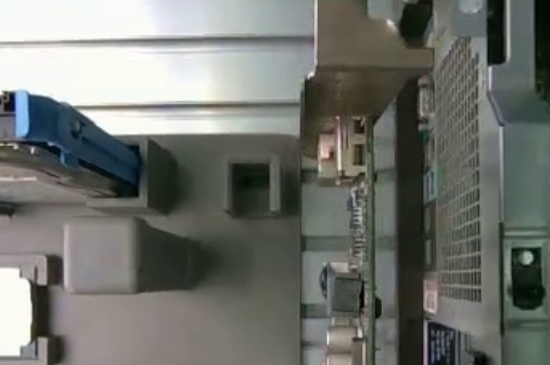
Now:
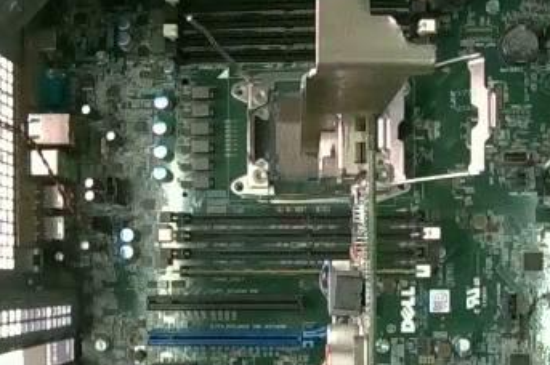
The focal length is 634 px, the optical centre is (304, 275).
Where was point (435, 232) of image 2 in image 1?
out of view
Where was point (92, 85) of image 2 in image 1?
hidden
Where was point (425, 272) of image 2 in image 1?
out of view
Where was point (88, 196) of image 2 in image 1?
hidden
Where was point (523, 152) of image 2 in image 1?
out of view
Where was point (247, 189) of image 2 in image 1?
out of view
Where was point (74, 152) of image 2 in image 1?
hidden
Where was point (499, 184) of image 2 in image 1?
out of view
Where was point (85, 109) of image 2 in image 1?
hidden
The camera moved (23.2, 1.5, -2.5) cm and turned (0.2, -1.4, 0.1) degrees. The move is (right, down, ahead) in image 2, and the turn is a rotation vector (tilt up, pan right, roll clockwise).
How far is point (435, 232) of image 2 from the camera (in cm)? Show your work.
Match in image 1: out of view, so can't triangulate
Depth ~ 34.5 cm
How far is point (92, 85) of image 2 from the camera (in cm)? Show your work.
Match in image 1: hidden, so can't triangulate
Depth ~ 37.6 cm
